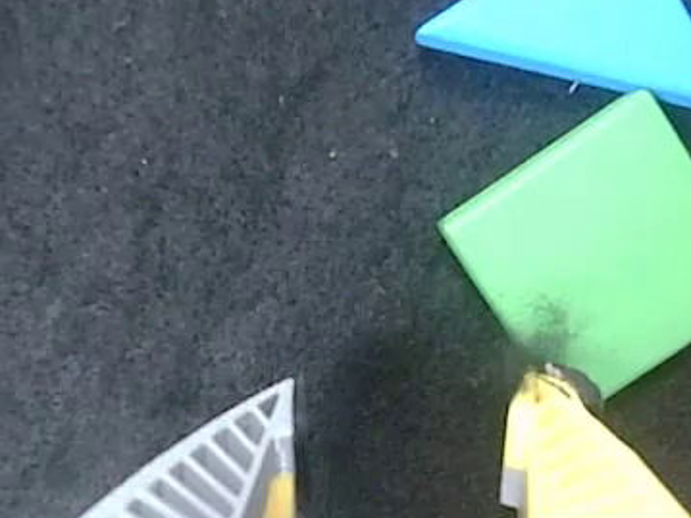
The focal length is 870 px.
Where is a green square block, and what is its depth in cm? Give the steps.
Pixel: (607, 257)
Opposite edges: (539, 153), (671, 355)
Apparent size = √((671 − 539)² + (355 − 153)²) = 241 px
Real size ≈ 3.5 cm
Depth = focal length × real size ÷ apparent size = 870 × 3.5 ÷ 241 = 12.6 cm
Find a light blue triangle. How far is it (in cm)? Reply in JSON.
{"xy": [589, 8], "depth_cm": 12.6}
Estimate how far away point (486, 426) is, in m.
0.135
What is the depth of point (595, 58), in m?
0.126
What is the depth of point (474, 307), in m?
0.133
